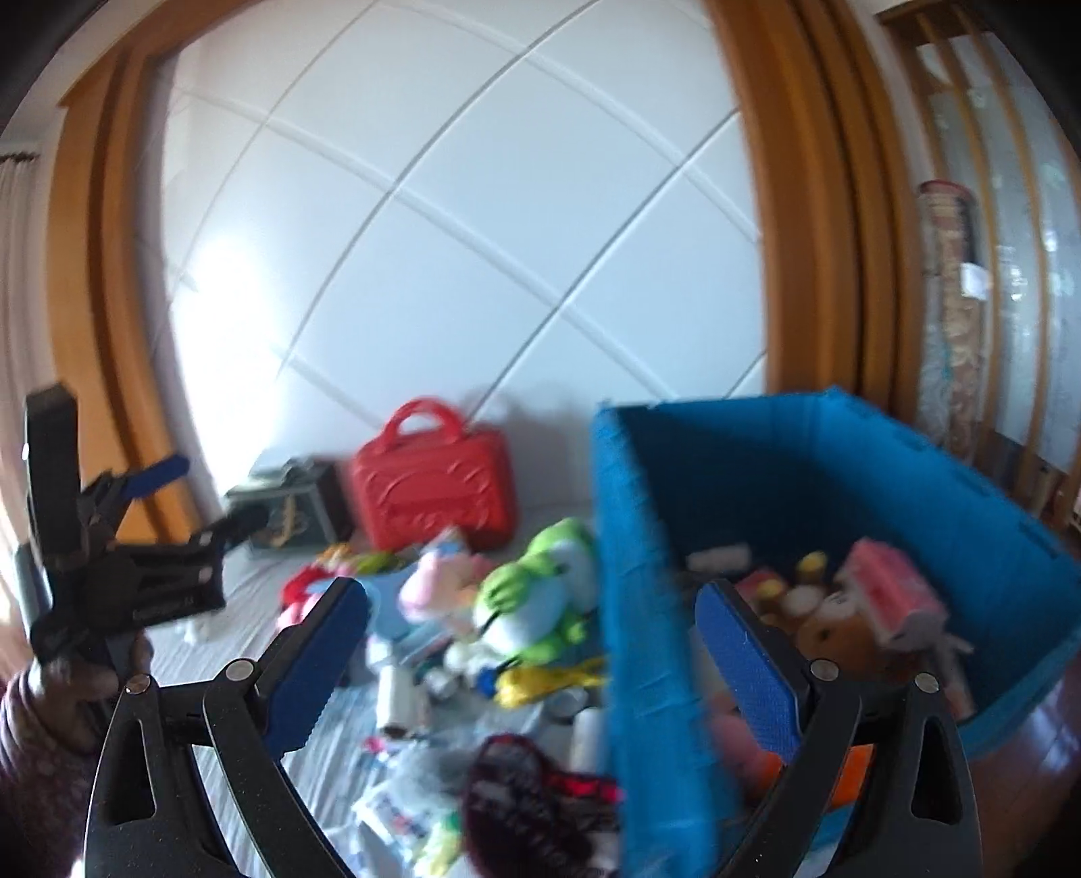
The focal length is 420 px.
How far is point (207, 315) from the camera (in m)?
0.728
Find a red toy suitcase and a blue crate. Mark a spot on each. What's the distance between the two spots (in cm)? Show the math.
Red toy suitcase: pixel (414, 483), depth ≈ 72.7 cm
Blue crate: pixel (797, 473), depth ≈ 60.2 cm
Difference in the image plane ≈ 66.0 cm
Depth difference = 72.7 - 60.2 = 12.5 cm
Total distance = √(difference in the image plane² + depth difference²) = √(66.0² + 12.5²) = 67.2 cm
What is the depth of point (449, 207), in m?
0.697
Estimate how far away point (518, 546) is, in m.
0.808
